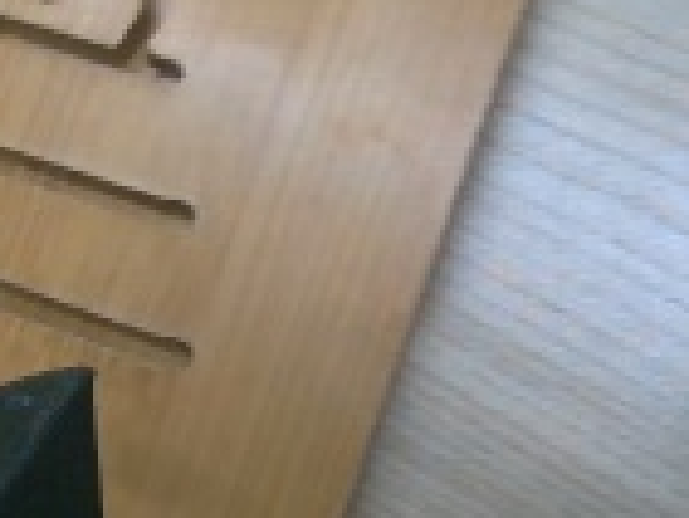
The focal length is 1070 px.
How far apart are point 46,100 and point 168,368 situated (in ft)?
0.117

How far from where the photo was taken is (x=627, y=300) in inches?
4.70

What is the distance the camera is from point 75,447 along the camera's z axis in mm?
88

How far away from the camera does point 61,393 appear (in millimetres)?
87

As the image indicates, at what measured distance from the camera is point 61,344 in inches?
4.79

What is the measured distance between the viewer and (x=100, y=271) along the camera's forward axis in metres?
0.123

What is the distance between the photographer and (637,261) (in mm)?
120

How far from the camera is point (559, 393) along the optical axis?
11.8 centimetres

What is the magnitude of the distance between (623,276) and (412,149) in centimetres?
2.8

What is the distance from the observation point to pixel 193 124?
0.124 m

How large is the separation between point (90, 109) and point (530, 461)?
65mm

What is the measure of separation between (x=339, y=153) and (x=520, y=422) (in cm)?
3.6

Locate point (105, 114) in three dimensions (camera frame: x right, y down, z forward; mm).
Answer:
(-28, -16, 126)

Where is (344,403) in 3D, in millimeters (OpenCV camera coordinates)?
(0, 16, 115)

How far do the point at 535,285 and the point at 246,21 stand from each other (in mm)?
45

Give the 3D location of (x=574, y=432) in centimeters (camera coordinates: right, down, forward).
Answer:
(2.6, 2.0, 11.7)

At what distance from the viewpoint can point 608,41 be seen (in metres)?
0.126

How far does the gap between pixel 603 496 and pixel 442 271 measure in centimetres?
3.1
